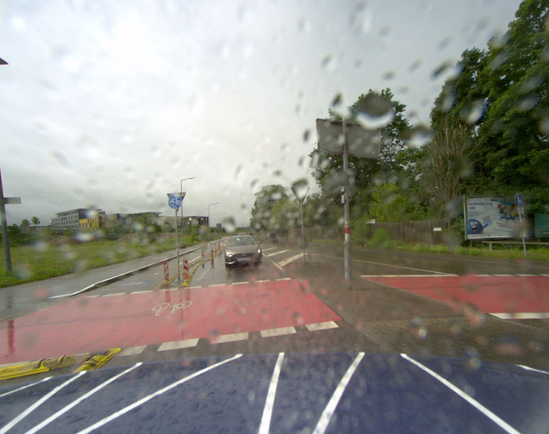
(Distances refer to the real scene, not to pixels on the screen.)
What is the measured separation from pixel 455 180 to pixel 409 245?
512cm

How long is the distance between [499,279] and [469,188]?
5876 mm

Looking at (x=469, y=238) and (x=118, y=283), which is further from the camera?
(x=469, y=238)

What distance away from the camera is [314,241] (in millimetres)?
33384

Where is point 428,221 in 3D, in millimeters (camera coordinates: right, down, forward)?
(10414, 317, 15655)

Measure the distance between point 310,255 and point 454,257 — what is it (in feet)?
26.7

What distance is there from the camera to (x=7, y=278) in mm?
8987

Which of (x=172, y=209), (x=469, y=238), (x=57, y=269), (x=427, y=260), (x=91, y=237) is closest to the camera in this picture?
(x=172, y=209)

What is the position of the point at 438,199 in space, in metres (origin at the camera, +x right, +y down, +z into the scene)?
(11.19, -1.13, 15.92)

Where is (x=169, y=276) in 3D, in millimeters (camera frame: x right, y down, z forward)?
(-3587, 2068, 8157)

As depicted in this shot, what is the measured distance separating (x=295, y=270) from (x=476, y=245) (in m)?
12.4

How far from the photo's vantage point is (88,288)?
8176 mm

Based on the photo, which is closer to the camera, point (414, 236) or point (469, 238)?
point (469, 238)

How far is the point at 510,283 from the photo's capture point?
1351 cm

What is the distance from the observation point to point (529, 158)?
1247 cm

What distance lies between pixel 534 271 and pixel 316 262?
8.30 m

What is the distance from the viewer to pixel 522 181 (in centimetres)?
1491

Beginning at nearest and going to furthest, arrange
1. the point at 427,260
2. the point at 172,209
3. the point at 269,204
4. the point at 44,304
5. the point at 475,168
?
the point at 44,304
the point at 172,209
the point at 427,260
the point at 475,168
the point at 269,204

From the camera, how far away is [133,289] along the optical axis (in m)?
7.96

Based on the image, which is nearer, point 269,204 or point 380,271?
point 380,271

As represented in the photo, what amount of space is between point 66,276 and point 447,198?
21038 millimetres

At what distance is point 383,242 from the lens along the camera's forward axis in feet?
61.9

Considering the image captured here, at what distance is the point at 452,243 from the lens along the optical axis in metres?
14.2
